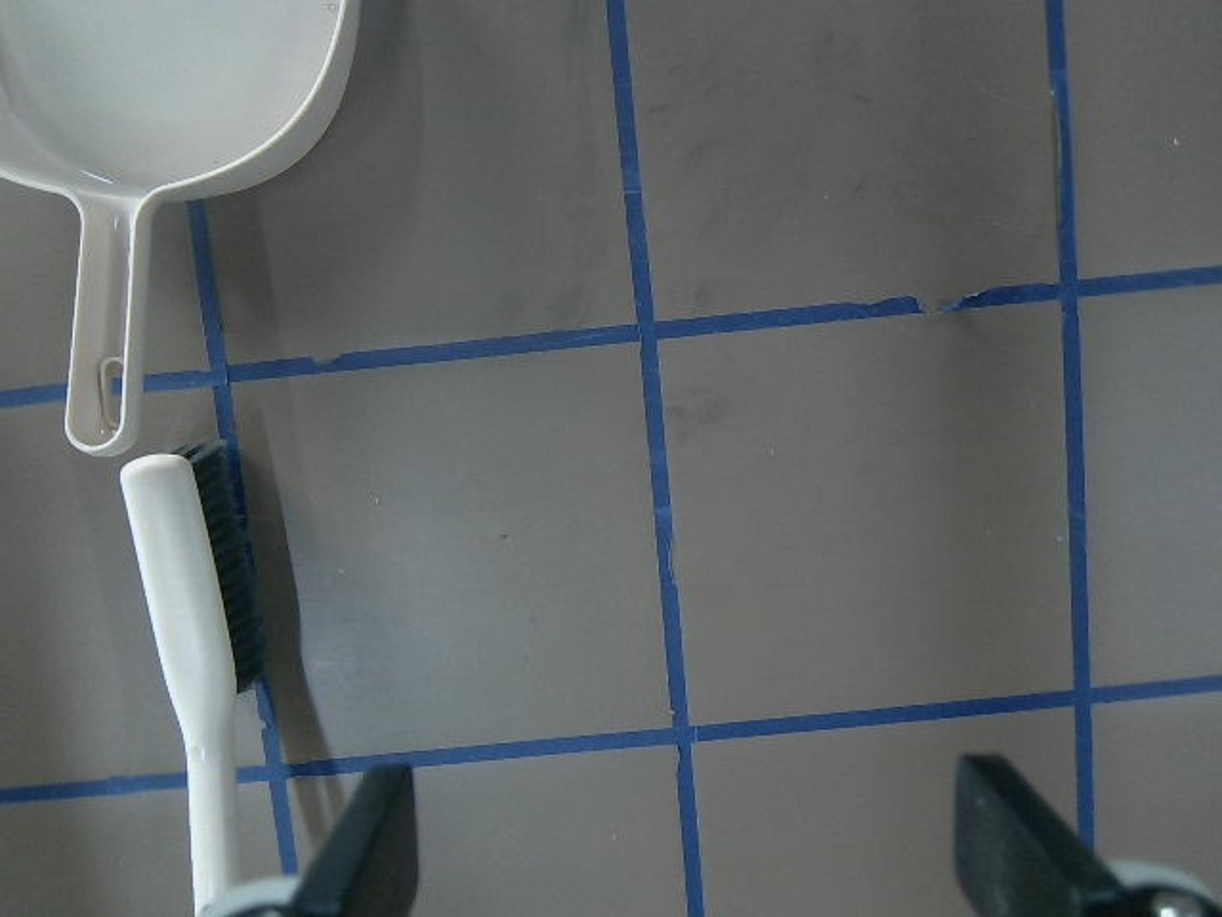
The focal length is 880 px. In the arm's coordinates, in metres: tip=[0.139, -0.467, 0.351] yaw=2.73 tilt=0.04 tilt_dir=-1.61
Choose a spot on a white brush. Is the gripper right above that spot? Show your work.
White brush: pixel (182, 629)
Going straight down, the gripper lands at: (647, 526)
Error right in the picture ≈ -0.245 m
Error up in the picture ≈ -0.044 m
Picture right, in the arm's axes = (cos(yaw), sin(yaw)) = (cos(2.73), sin(2.73)) = (-0.916, 0.400)
Picture up, in the arm's axes = (-sin(yaw), cos(yaw)) = (-0.400, -0.916)
Move = error right × picture right + error up × picture up = -0.245 × (-0.916, 0.400) + (-0.044) × (-0.400, -0.916) = (0.242, -0.058) m
New position = tip + move = (0.139, -0.467) + (0.242, -0.058) = (0.381, -0.525) m
Distance to move = √(0.242² + (-0.058)²) = 0.249 m
Lined up (within 0.02 m)? 0.249 ≥ 0.02, so no
